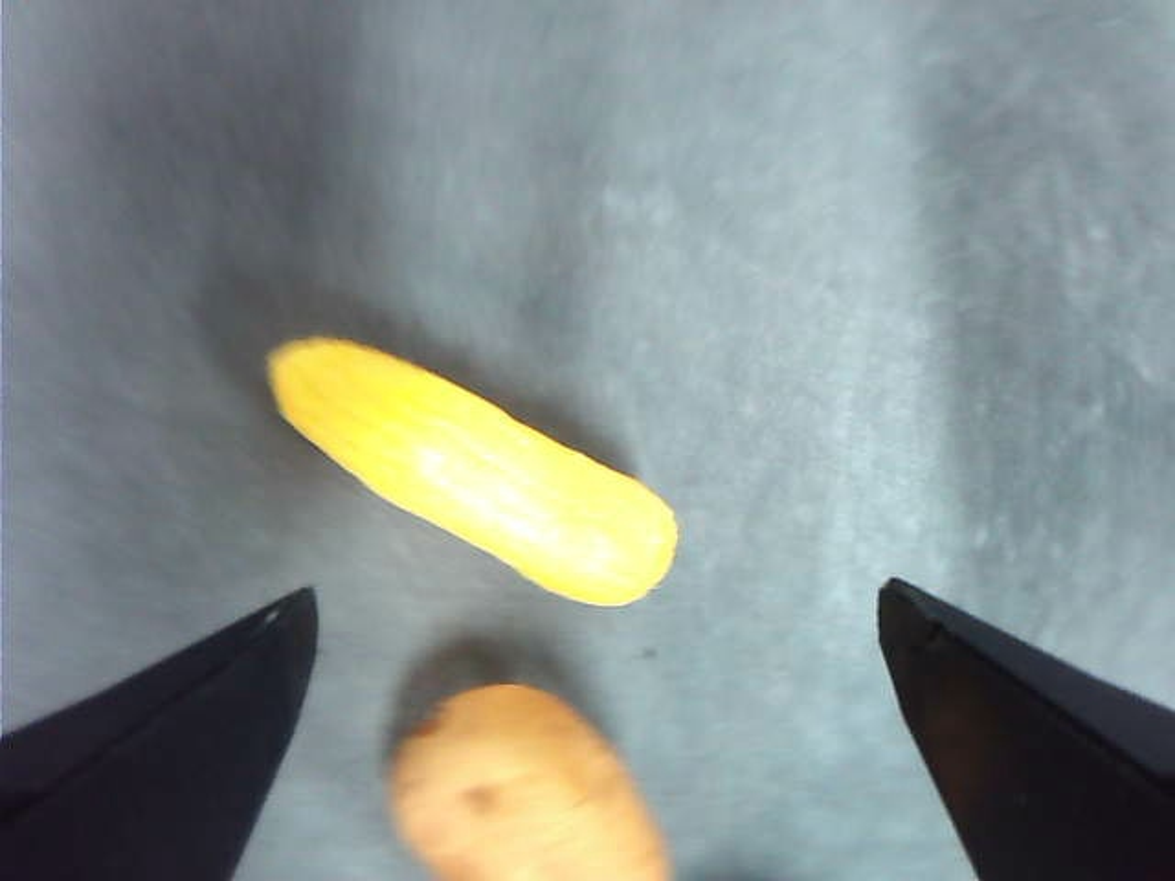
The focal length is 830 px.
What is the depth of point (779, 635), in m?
0.342
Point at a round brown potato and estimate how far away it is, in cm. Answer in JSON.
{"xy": [507, 790], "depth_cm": 22.3}
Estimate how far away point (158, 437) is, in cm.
23.9
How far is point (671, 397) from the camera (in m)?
0.328
